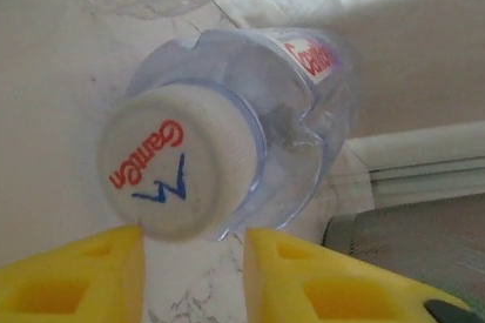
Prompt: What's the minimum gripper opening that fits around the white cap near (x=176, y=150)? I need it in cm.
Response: Approximately 3.3 cm

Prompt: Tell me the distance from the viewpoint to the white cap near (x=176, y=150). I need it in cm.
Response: Approximately 8.9 cm

